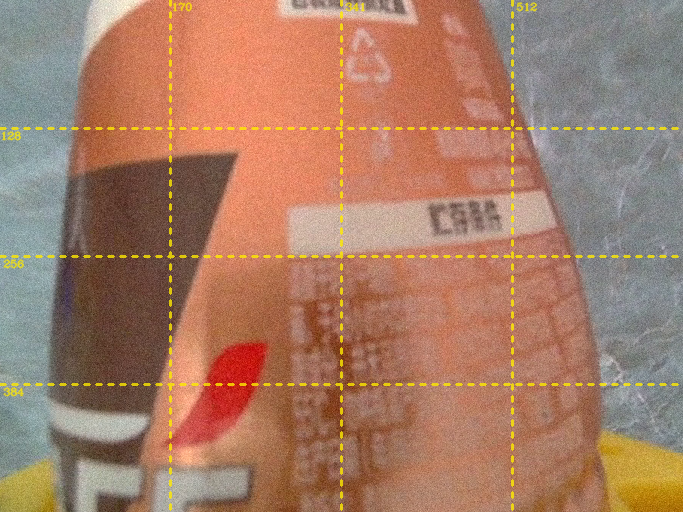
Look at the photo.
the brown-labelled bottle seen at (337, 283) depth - 52 millimeters.
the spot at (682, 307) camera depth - 161 millimeters.
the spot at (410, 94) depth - 58 millimeters.
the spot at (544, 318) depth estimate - 60 millimeters.
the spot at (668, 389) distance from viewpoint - 160 millimeters.
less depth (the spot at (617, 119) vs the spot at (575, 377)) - The spot at (575, 377).
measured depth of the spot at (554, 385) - 59 millimeters.
